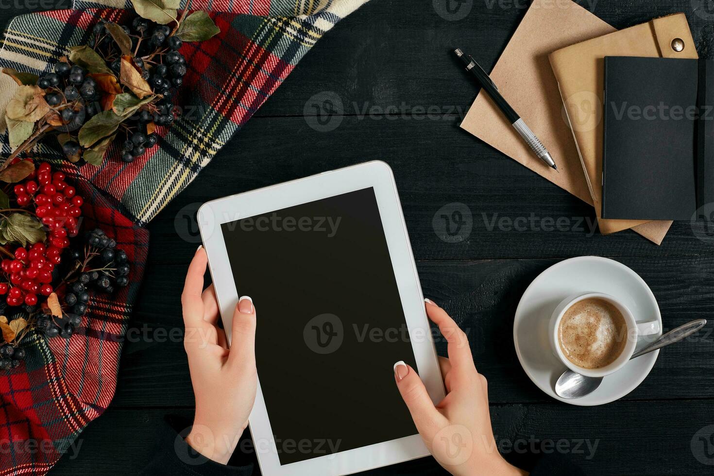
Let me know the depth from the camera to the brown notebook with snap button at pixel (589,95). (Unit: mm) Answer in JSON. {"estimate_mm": 509}
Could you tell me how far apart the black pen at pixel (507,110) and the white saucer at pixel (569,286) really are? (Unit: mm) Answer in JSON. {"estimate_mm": 164}
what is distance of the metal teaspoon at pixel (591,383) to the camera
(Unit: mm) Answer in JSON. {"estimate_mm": 510}
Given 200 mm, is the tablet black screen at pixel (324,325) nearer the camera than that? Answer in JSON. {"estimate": false}
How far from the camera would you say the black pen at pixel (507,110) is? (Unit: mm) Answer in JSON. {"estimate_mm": 515}
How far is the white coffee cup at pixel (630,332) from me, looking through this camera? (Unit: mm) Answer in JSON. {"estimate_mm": 476}
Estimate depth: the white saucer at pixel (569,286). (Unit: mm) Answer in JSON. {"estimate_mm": 515}
